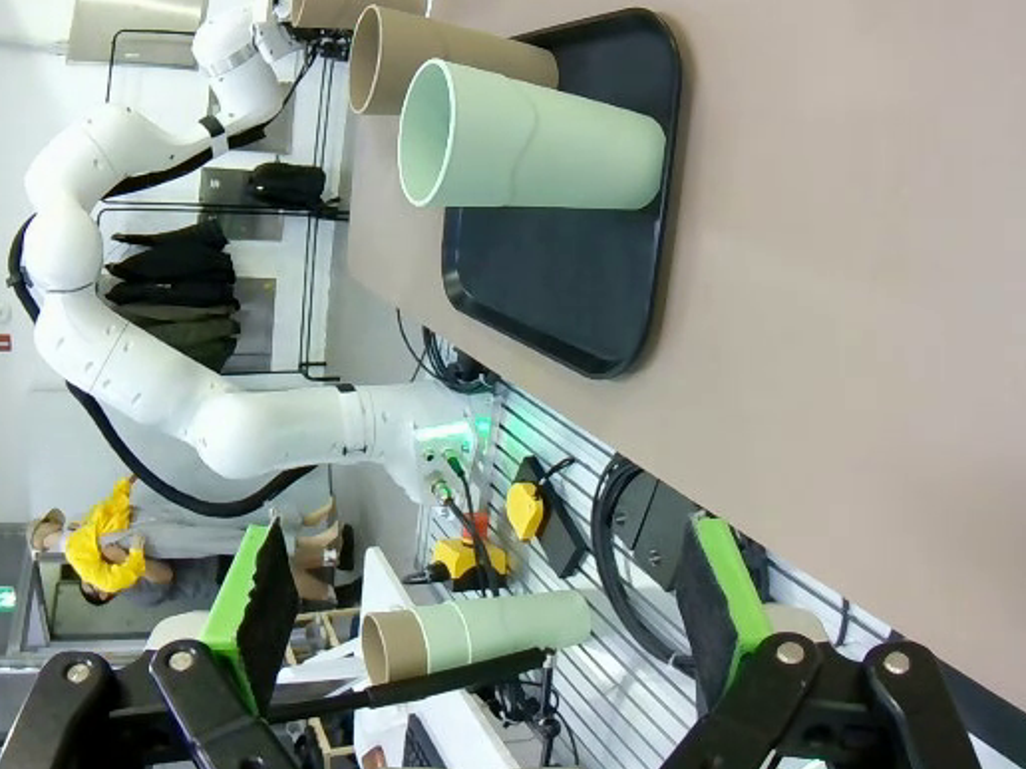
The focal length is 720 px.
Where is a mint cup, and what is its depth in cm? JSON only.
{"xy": [488, 140], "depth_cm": 38.2}
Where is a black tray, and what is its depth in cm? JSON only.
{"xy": [563, 279], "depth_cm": 56.6}
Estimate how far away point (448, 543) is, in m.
0.95
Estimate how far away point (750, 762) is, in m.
0.07
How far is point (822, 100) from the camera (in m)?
0.34
